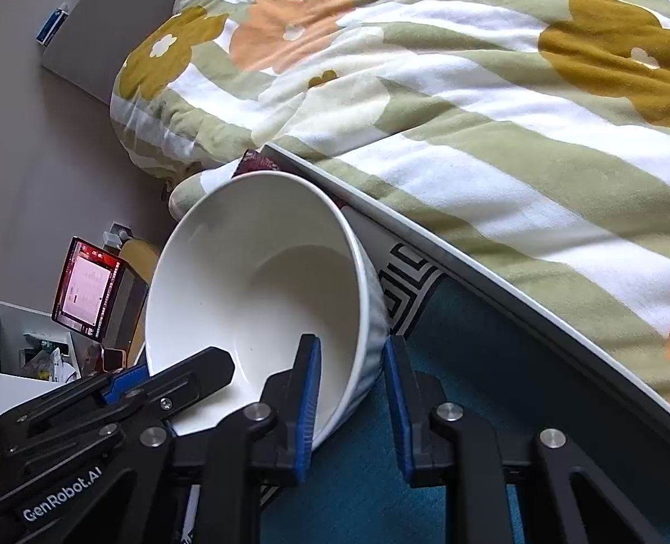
The distance from the camera to the spot at <310, 494> is 14.0 centimetres.
The bowl at <259, 293> sits 16.7 centimetres from the camera.
The 3D distance between the spot at <359, 464> and the spot at <310, 494> comes to 3.3 centimetres.
As the crow flies, the lit screen at <86, 293> to the bowl at <259, 293> is 97.7 centimetres.
Measured from the camera, the closer of the spot at <359, 464> and the lit screen at <86, 293> is the spot at <359, 464>.
Out of the spot at <485, 222> and the spot at <291, 13>, closest to the camera is the spot at <485, 222>.
Of the spot at <77, 368> and the spot at <300, 381>, the one farther from the camera is the spot at <77, 368>.
